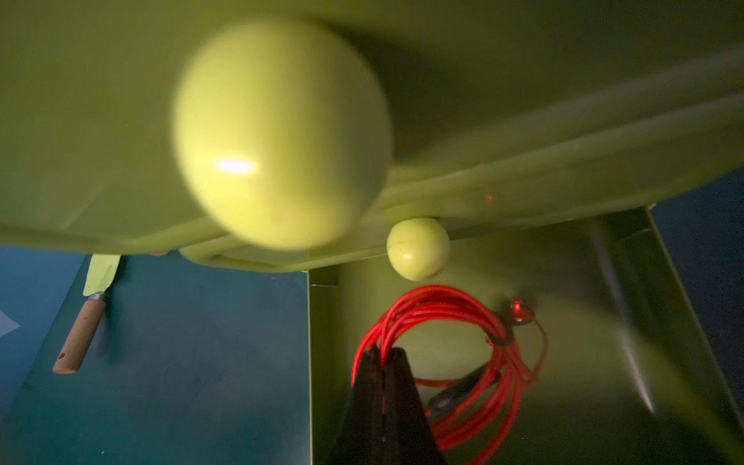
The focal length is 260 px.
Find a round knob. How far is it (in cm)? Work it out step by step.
Location: (417, 247)
Edges: (386, 249), (450, 249)
Size in the image = 450 - 386 = 64 px
Real size ≈ 2.3 cm
Depth = focal length * real size / size in the image = 260 * 2.3 / 64 = 9.3 cm
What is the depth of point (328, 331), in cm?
19.6
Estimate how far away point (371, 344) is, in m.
0.108
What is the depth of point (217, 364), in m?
0.268
